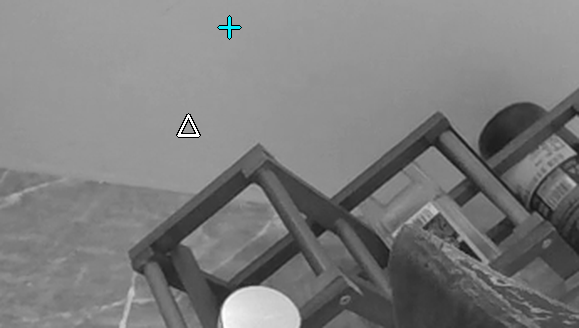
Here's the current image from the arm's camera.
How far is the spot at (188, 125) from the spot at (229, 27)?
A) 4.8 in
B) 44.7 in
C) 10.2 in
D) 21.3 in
A
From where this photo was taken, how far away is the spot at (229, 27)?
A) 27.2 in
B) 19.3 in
A
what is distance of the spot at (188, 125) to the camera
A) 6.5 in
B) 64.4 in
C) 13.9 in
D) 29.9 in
D
